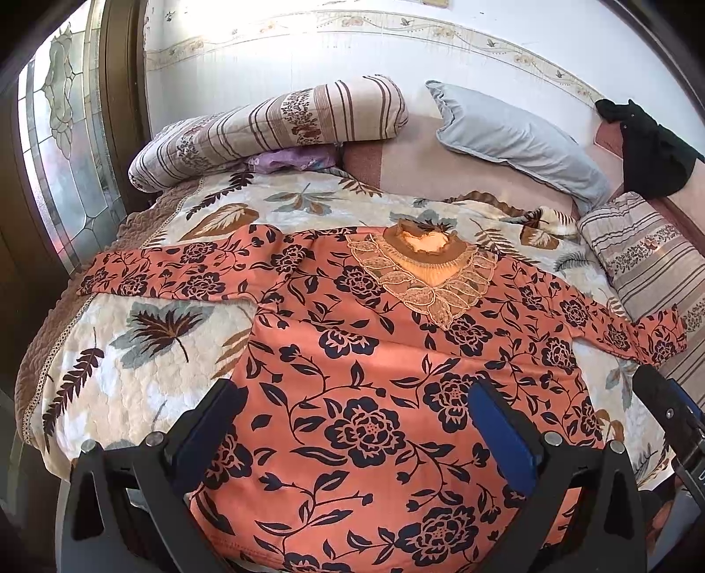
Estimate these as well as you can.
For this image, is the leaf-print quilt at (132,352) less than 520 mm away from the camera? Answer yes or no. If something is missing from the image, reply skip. Yes.
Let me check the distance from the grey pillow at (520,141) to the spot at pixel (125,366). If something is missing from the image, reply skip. 875 mm.
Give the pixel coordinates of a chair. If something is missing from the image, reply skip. skip
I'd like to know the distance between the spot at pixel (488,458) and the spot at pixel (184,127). 927 mm.
